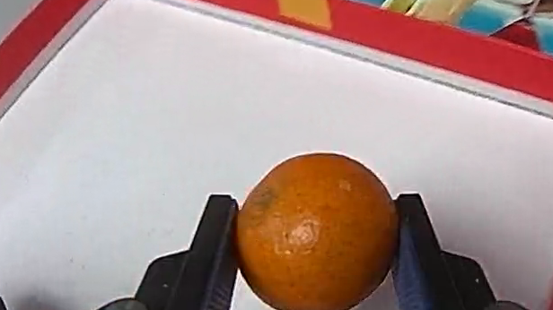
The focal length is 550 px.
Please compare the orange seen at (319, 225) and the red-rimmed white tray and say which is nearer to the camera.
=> the orange
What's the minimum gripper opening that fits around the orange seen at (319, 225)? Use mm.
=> 34mm
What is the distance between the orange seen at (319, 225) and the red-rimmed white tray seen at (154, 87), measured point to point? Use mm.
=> 152mm
